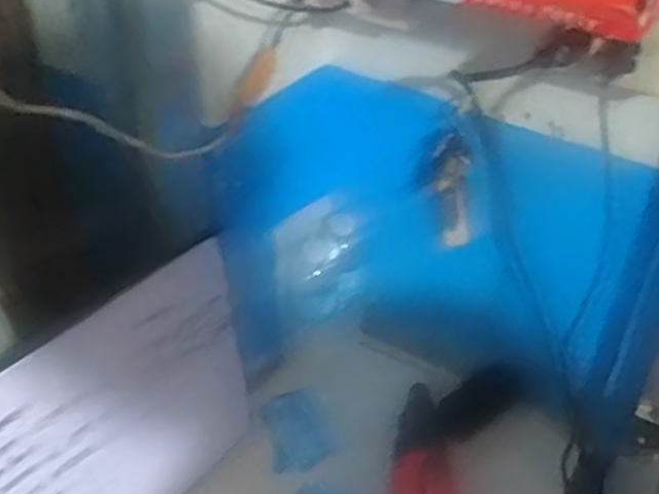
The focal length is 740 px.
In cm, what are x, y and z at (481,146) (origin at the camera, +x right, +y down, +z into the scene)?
(16.3, -10.8, 78.1)

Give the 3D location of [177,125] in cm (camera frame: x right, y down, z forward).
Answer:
(-14.2, -11.6, 71.8)

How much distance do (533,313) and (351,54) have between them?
0.362 m

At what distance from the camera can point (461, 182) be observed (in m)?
0.801

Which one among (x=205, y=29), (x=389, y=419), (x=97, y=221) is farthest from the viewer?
(x=389, y=419)

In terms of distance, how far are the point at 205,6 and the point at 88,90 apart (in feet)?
0.599

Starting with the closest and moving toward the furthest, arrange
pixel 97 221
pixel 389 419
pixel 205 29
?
1. pixel 205 29
2. pixel 97 221
3. pixel 389 419

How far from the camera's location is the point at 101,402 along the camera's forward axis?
0.703 metres

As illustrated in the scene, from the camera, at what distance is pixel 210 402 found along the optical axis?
0.803 m

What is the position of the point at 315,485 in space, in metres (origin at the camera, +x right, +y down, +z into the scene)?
(-0.014, 0.268, 0.846)

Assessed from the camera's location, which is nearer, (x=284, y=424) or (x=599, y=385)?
(x=599, y=385)

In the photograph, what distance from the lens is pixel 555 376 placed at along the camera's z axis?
0.855m

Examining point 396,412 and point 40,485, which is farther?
point 396,412

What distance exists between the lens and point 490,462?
0.883 meters

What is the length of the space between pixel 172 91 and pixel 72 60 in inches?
5.29

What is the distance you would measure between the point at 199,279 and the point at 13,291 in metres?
0.215

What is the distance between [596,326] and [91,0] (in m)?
0.607

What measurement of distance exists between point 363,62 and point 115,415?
0.446m

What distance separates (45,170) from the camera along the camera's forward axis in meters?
0.761

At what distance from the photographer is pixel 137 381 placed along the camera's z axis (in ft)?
2.370

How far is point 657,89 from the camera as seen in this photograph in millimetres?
611

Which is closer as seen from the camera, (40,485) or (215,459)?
(40,485)

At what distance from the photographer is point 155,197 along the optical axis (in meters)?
0.739
